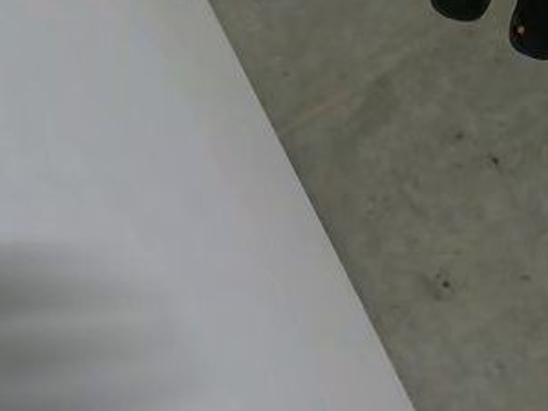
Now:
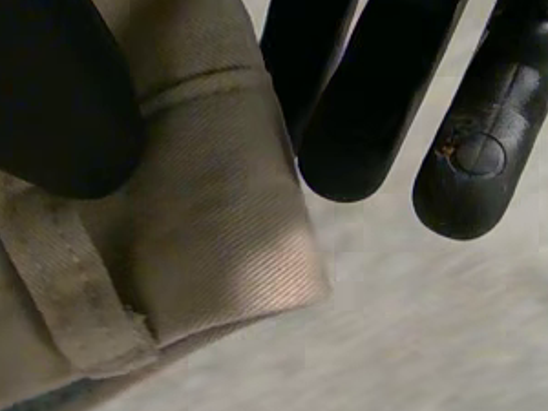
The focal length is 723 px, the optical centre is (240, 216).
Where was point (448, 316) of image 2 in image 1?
out of view
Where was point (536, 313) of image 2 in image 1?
out of view
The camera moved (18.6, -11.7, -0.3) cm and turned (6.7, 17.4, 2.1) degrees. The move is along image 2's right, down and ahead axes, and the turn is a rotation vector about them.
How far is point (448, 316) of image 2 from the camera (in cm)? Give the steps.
In image 1: out of view, so can't triangulate
Estimated depth ≈ 62.3 cm
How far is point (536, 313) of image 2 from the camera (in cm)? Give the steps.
In image 1: out of view, so can't triangulate
Estimated depth ≈ 61.1 cm
